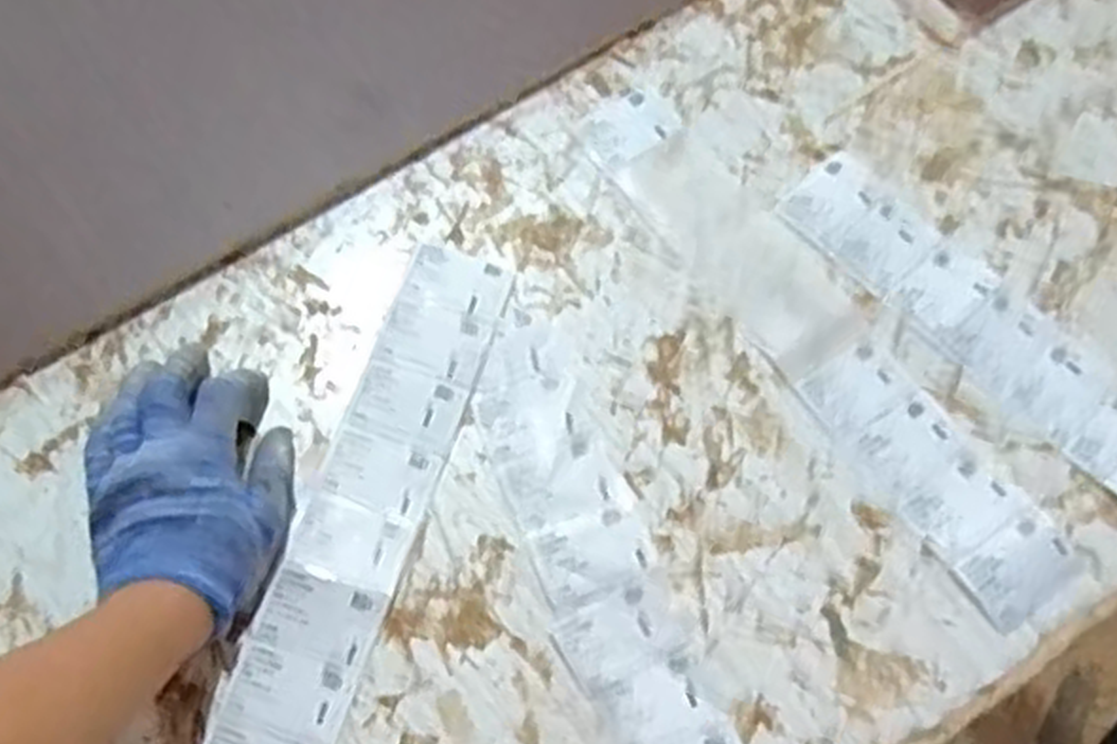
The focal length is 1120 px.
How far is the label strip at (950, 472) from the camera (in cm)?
60.4
